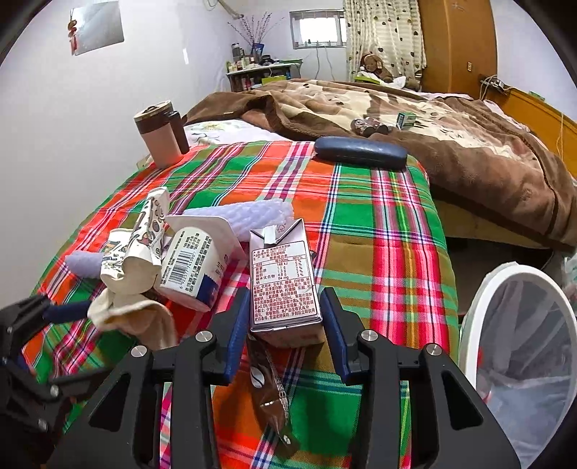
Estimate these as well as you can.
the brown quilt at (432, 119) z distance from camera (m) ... 0.728
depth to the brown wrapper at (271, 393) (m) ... 0.103
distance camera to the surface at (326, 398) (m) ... 0.109
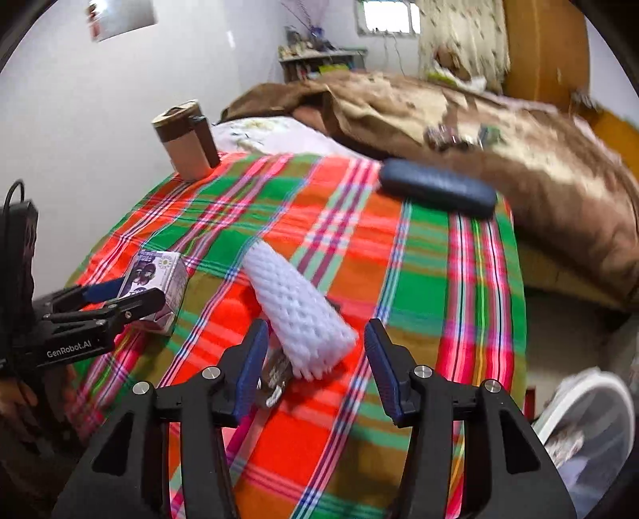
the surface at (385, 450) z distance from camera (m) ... 0.112
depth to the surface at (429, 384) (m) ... 0.068
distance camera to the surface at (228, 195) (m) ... 0.317
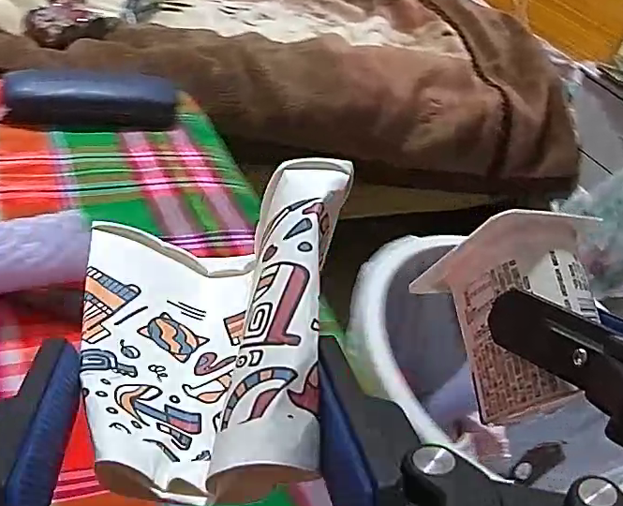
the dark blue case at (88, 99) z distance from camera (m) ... 0.401
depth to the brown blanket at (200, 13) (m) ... 0.922
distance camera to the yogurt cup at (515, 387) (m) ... 0.174
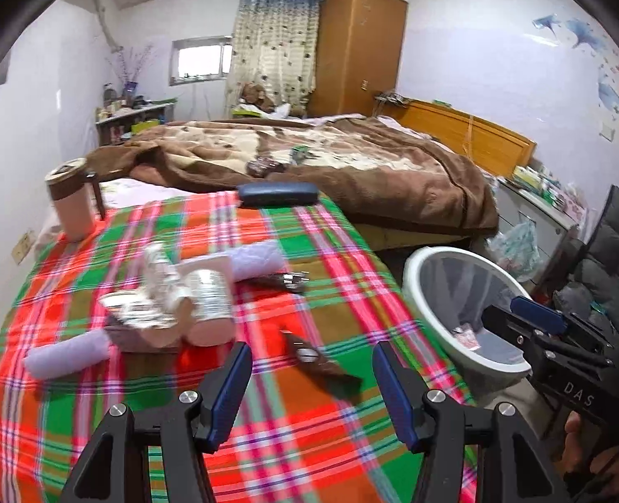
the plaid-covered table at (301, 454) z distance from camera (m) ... 0.135
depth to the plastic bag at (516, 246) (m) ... 0.770
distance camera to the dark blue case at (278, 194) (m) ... 0.430
